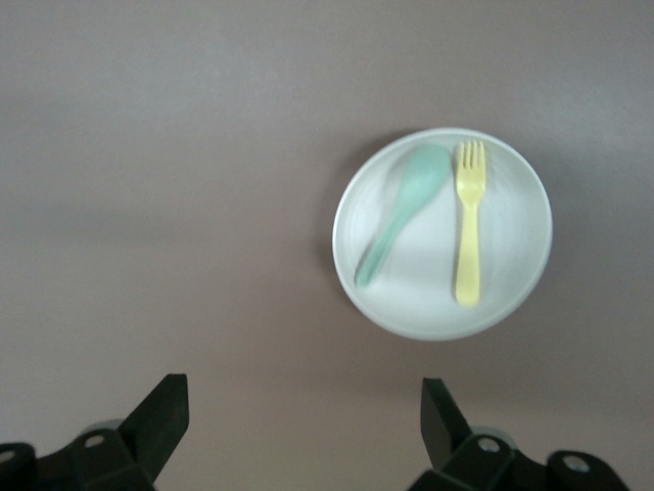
1. Give me the depth of the plate. (in centimetres)
40.5 cm
2. What does the plate measure across in centimetres?
20.3 cm
3. How far from the fork @ (471,163) is the spoon @ (427,169) in centimetres?
4.3 cm
